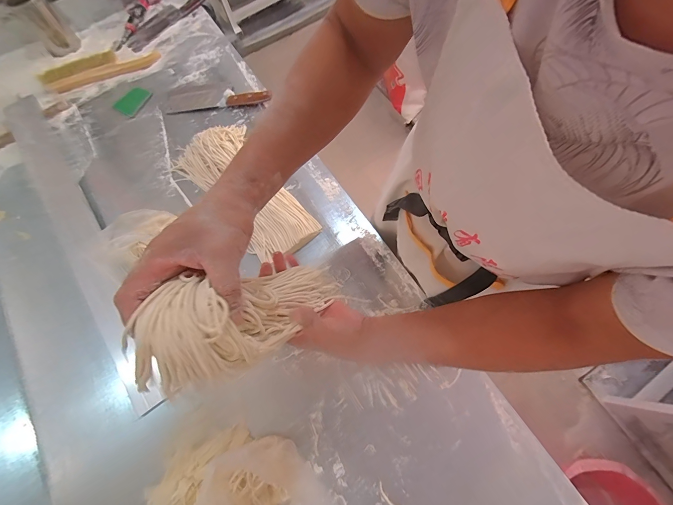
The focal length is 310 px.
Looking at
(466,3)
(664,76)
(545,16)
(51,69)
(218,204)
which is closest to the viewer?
(664,76)

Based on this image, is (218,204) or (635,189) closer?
(635,189)

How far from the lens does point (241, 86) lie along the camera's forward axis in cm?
89.6

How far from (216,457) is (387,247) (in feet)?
1.698

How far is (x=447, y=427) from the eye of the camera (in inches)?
22.28

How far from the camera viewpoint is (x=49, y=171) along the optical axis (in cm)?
84.6

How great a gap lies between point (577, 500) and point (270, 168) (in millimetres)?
713

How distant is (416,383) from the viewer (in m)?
0.590

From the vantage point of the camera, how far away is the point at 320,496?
534 millimetres

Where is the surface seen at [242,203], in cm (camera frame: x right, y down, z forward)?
(-9.2, -4.7, 30.0)

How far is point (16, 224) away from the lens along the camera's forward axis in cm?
79.1

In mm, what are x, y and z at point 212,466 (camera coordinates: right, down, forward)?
(-215, 371, 537)

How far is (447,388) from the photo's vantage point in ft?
1.914

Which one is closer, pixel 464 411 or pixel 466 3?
pixel 466 3

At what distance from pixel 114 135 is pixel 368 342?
947 millimetres

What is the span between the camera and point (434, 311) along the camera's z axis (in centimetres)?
39.9

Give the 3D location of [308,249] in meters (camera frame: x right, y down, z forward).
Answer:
(-0.063, -0.006, 0.701)

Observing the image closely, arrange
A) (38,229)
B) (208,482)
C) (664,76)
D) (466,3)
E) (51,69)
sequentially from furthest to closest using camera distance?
(51,69) → (38,229) → (208,482) → (466,3) → (664,76)

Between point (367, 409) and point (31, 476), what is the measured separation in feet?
2.110

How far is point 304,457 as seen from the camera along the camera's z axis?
558 mm

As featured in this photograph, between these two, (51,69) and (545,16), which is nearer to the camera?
(545,16)

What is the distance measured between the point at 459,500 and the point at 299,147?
623 mm

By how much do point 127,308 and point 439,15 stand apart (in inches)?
14.04
